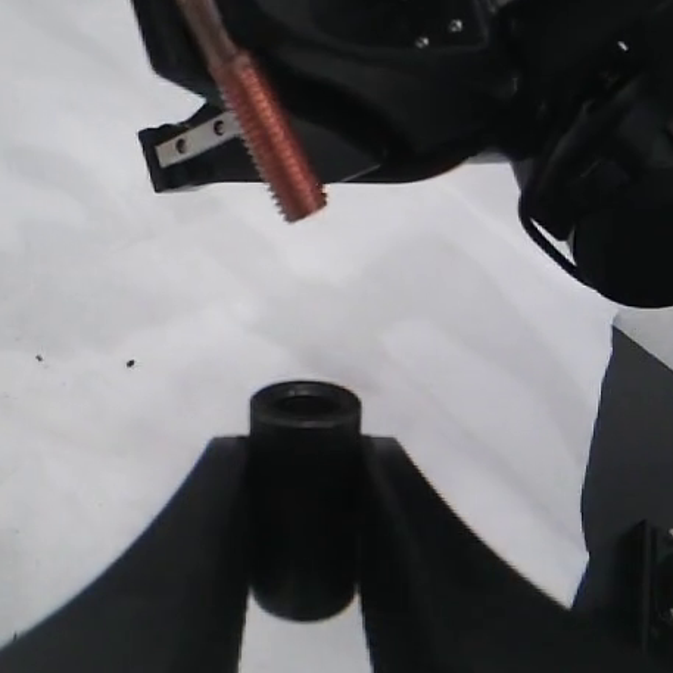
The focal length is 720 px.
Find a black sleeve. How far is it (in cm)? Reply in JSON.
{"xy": [302, 519], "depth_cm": 10.2}
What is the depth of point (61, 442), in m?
0.29
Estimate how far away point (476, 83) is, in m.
0.16
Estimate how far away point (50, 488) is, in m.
0.27
